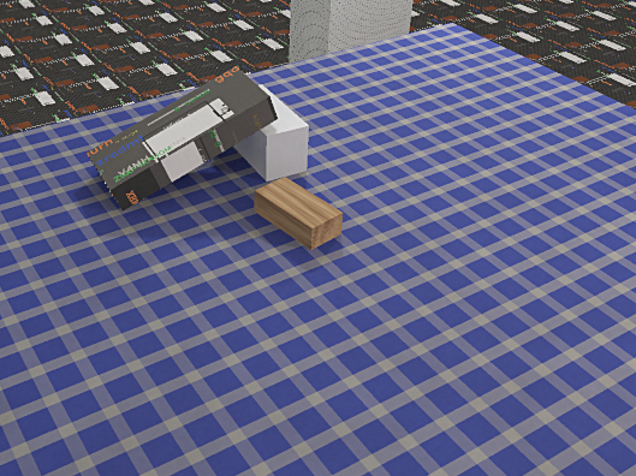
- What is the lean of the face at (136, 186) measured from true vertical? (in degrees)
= 0
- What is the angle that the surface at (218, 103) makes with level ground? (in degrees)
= 19
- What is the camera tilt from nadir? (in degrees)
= 54
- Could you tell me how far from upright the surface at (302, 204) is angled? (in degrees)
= 90
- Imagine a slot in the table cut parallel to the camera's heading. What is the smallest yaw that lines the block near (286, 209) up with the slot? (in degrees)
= 46
